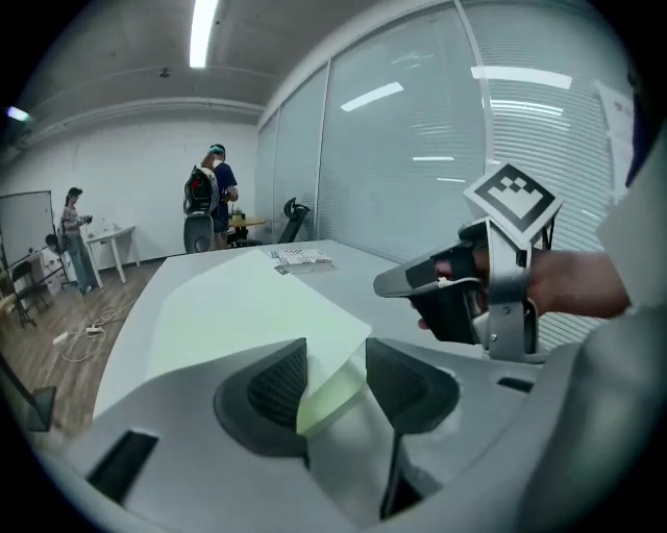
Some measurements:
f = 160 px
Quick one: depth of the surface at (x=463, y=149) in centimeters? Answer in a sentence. It's 44.5 centimetres away.
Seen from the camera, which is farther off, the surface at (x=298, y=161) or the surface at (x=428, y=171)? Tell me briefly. the surface at (x=298, y=161)
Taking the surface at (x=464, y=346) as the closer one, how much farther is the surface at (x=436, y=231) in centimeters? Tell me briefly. Roughly 35.2 centimetres.
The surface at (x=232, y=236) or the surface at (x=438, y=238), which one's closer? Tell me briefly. Should be the surface at (x=438, y=238).
